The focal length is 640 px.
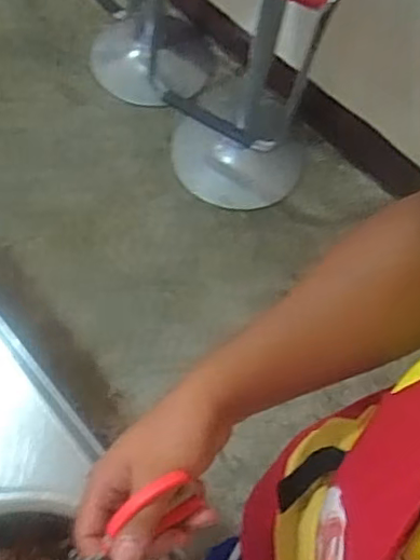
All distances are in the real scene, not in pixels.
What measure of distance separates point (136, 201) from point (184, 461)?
4.520 ft

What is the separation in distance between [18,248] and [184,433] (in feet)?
4.19

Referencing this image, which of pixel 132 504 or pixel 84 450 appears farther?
pixel 84 450

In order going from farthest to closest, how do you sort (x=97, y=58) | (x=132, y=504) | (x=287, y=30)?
(x=97, y=58), (x=287, y=30), (x=132, y=504)

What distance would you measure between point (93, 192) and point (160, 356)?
0.52m

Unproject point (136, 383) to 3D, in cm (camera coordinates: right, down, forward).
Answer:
(-18.0, 25.1, 152.8)

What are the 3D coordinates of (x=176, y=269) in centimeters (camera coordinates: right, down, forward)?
(-9.1, -2.8, 166.4)

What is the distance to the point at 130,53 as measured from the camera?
6.596ft

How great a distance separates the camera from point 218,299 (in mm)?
1645

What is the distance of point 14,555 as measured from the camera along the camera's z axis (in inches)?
22.61

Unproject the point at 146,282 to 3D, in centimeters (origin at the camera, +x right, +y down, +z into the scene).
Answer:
(-16.8, 0.6, 164.4)

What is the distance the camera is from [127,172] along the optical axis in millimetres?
1814

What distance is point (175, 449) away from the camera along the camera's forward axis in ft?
1.52

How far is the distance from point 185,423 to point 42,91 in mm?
1679

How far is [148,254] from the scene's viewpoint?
1689 mm

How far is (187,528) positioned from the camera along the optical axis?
48.3 centimetres

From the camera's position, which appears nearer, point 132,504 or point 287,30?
point 132,504

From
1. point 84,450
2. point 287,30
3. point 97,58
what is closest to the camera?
point 84,450

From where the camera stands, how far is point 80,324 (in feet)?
5.14

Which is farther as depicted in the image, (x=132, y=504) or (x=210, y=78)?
(x=210, y=78)

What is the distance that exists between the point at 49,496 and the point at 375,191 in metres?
1.57

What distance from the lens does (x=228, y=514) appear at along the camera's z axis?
55.09 inches

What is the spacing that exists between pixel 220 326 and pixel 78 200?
20.95 inches
